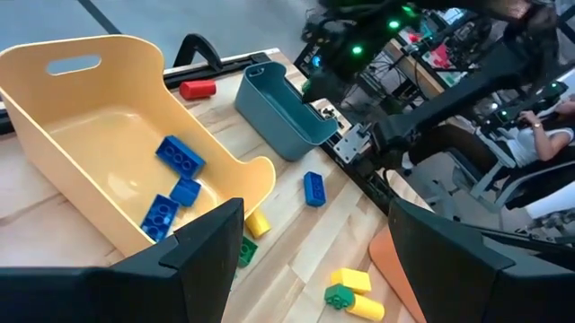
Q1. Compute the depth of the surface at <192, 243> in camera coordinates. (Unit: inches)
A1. Its depth is about 2.8 in.

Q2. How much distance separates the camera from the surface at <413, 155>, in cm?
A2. Its depth is about 274.7 cm.

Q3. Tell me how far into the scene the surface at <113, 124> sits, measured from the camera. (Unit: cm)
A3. I'd say 41.8 cm.

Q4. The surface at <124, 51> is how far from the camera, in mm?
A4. Close to 378 mm.

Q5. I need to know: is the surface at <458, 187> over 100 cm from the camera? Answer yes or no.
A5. yes

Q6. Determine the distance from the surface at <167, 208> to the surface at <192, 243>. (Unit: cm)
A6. Somewhere around 33.2 cm.

